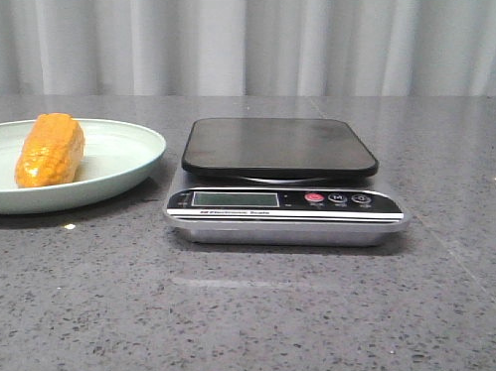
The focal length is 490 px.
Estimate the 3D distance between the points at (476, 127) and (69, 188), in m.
0.700
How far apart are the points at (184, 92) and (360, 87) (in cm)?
29.8
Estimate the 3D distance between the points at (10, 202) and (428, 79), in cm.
74.4
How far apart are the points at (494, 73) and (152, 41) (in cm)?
52.4
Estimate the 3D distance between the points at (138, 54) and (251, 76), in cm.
19.7
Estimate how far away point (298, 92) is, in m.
0.766
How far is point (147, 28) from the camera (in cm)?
73.0
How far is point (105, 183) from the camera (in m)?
0.328
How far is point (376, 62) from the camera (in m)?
0.800
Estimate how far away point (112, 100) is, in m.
0.842
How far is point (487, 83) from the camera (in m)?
0.754
